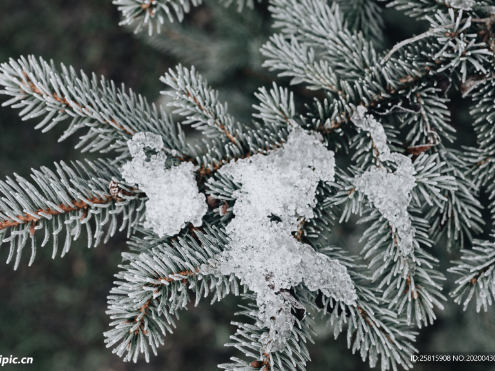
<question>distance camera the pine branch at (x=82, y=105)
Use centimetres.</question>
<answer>Approx. 23.5cm.</answer>
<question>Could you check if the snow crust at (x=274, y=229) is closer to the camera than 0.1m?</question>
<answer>No.</answer>
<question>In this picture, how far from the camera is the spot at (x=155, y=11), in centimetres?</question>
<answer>Approx. 24.6cm.</answer>
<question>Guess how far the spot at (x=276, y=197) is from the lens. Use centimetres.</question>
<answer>Approx. 23.7cm.</answer>
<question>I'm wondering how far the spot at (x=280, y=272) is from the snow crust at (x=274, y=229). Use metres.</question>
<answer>Approx. 0.024m.</answer>
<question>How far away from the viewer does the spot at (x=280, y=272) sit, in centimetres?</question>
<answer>Approx. 22.7cm.</answer>
